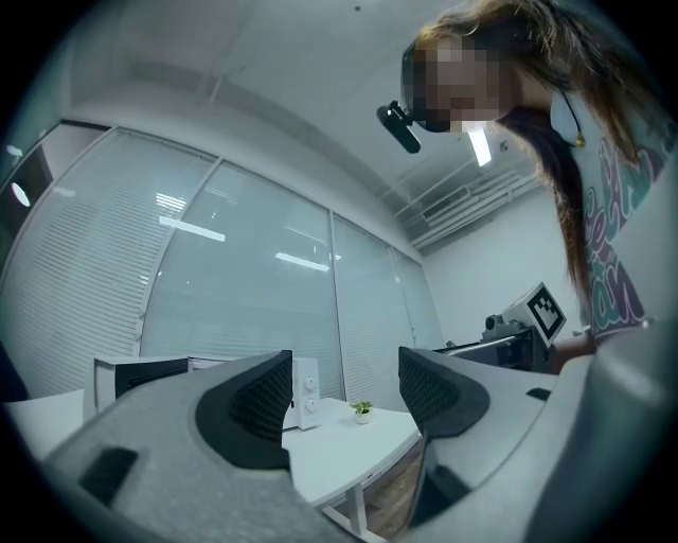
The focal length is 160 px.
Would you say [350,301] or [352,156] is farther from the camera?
[352,156]

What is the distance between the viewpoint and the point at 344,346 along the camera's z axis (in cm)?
104.7

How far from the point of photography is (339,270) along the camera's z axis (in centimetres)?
131.5

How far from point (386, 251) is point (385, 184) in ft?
4.057

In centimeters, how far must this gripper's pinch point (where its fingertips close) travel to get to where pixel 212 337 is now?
80.4

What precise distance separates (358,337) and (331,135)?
7.433 feet

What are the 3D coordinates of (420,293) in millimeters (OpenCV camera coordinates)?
(1162, 318, 2335)

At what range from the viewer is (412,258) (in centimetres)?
266.0

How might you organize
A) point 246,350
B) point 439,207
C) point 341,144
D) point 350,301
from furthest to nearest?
1. point 439,207
2. point 341,144
3. point 350,301
4. point 246,350

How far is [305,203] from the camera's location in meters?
1.364

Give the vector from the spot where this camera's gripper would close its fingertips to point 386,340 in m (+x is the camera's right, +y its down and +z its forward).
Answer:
(0.365, 0.565, 1.251)

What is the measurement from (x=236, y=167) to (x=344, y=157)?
1.592m

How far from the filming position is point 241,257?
81.5 cm

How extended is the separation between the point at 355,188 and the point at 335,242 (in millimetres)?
1280

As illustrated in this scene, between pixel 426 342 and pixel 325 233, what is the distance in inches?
72.66

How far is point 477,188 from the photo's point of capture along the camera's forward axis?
6.604 ft

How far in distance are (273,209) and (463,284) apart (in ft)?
9.635

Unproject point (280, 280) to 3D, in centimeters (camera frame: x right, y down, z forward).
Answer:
(-39.4, 4.8, 93.5)

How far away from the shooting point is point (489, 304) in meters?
1.986

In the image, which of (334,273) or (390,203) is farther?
(390,203)

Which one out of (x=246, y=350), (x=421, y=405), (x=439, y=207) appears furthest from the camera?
(x=439, y=207)

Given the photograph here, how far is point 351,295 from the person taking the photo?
50.92 inches

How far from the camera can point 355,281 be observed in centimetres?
139.6

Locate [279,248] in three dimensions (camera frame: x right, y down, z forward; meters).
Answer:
(-0.435, -0.159, 1.011)

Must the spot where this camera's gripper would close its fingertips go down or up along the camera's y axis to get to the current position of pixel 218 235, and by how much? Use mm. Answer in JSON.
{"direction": "up", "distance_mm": 261}

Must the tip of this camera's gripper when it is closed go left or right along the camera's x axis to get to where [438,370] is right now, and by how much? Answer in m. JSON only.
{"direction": "right", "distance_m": 0.032}
